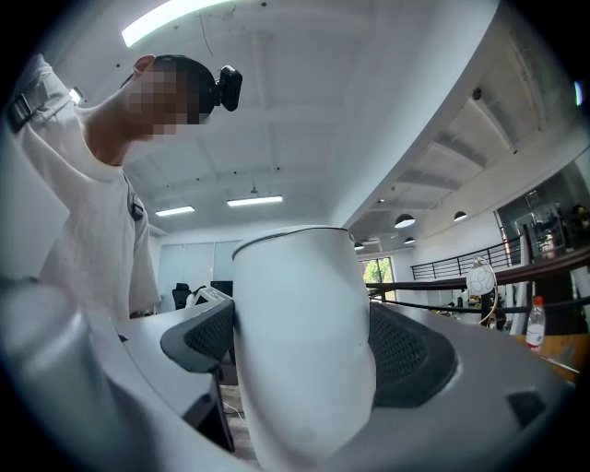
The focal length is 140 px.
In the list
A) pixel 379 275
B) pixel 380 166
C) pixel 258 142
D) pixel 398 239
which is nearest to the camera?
pixel 380 166

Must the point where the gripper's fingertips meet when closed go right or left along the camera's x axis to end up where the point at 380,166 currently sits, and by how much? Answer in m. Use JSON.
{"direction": "right", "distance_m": 1.031}

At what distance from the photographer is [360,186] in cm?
195.7

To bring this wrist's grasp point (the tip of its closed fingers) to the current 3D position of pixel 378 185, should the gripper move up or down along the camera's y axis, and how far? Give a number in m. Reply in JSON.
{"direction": "up", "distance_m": 0.681}

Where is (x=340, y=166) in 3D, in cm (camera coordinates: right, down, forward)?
(91.5, -140.6, 258.1)

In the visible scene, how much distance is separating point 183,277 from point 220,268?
1303 mm

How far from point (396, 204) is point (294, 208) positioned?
3.98m

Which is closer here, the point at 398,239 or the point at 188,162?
the point at 188,162

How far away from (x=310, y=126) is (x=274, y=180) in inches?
62.07

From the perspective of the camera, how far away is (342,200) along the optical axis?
2748 mm

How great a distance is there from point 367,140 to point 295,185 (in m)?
2.40

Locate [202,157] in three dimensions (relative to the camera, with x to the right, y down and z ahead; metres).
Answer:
(-2.103, -1.780, 2.565)

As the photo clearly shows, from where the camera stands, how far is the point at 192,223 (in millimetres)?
4043

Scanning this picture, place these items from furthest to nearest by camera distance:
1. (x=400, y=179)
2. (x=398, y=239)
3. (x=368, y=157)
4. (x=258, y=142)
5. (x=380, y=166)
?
(x=398, y=239) → (x=400, y=179) → (x=258, y=142) → (x=368, y=157) → (x=380, y=166)

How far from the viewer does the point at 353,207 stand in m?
2.29

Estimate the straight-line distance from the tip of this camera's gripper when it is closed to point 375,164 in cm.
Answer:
198.9

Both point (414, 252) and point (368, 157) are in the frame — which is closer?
point (368, 157)

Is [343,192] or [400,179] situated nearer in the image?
[343,192]

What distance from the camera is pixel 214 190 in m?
3.48

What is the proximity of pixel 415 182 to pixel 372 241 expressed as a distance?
10.224 feet

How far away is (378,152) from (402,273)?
8.12 meters

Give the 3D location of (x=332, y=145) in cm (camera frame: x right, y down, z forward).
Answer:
(79.6, -195.6, 264.9)

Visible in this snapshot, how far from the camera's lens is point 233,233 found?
4.00m

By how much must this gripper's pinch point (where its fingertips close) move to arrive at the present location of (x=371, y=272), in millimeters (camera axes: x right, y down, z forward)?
(4095, 1930, 6772)

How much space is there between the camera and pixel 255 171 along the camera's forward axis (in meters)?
3.27

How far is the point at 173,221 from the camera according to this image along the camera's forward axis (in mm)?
4025

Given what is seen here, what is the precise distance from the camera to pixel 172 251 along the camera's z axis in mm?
3734
